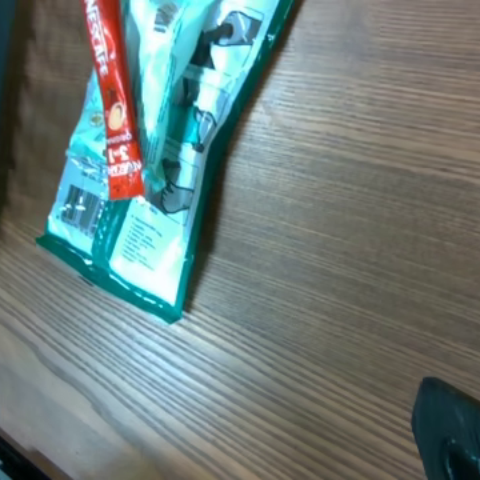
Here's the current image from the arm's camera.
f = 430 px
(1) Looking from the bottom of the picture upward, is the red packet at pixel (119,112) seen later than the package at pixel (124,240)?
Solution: yes
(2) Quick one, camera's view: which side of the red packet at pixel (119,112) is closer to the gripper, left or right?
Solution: right
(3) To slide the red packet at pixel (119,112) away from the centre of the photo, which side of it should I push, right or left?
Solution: right
